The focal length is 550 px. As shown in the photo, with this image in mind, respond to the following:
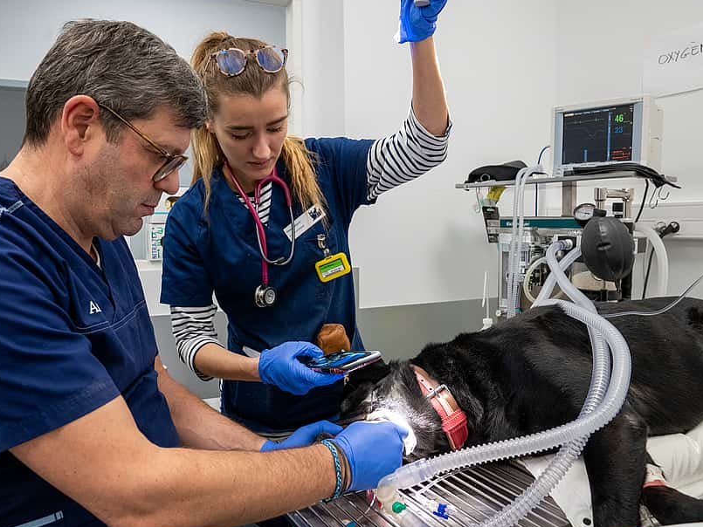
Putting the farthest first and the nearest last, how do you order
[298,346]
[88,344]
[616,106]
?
[616,106] → [298,346] → [88,344]

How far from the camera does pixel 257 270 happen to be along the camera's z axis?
138cm

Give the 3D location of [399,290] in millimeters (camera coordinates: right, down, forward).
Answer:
(238, 132, 2704)

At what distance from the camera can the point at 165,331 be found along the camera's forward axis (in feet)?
7.38

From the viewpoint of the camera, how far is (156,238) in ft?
7.62

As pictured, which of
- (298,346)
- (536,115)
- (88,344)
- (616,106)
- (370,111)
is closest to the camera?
(88,344)

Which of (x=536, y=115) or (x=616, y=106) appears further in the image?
(x=536, y=115)

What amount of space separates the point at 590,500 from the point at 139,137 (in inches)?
41.4

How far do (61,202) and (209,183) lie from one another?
561 millimetres

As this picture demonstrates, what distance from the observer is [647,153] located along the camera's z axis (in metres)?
2.06

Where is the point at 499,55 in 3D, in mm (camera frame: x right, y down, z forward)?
(798, -1120, 2919)

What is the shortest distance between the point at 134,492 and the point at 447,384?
81 cm

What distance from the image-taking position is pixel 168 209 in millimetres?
2323

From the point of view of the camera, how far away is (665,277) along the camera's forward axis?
2026 millimetres

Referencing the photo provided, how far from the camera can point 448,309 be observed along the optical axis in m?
2.84

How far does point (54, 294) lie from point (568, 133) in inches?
80.0

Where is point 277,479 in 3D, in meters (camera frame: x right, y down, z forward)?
(-0.11, 0.31, 0.78)

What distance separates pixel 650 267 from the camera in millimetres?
2396

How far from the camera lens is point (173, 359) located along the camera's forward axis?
231 cm

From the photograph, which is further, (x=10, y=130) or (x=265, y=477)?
(x=10, y=130)

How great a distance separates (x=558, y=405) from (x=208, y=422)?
0.78m

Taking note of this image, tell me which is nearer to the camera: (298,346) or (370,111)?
(298,346)

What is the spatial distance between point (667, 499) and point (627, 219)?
1.21 m
